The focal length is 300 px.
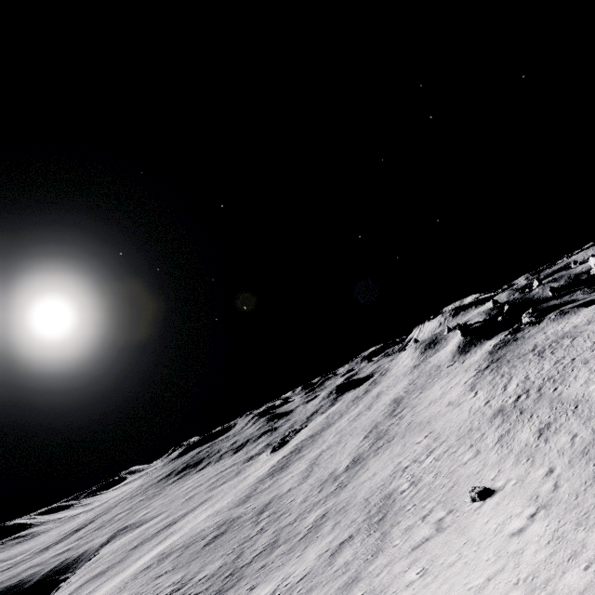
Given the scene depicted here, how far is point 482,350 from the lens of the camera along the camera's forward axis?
55.8 metres

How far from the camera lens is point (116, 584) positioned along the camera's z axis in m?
45.3

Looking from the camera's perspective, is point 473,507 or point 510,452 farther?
point 510,452

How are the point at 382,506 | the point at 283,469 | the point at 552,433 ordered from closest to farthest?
the point at 552,433 < the point at 382,506 < the point at 283,469

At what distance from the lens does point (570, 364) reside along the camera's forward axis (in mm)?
26453

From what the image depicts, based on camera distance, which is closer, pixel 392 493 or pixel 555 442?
pixel 555 442

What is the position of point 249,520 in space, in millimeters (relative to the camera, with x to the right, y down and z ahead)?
(-6900, 32089, 42875)

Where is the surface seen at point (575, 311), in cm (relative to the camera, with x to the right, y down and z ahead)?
(4186, 217, 4488)

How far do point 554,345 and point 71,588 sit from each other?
10785cm

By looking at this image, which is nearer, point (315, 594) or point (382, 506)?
point (315, 594)

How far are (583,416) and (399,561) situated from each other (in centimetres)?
1414

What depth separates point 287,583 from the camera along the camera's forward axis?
75.2 feet

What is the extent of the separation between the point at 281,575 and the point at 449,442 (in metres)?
18.9

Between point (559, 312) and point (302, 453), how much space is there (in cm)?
5890

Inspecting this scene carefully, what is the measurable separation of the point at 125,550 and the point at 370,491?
282 feet

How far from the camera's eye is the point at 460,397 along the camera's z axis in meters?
38.9

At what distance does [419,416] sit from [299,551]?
23510 millimetres

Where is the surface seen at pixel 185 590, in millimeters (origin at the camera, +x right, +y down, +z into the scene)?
(-11485, 30071, 30500)

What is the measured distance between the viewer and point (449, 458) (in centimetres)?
2578

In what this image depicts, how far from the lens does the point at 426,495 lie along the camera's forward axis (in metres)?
22.8

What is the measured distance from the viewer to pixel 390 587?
14.9m

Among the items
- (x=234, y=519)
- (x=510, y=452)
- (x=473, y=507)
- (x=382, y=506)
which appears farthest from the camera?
(x=234, y=519)

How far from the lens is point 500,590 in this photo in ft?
34.1
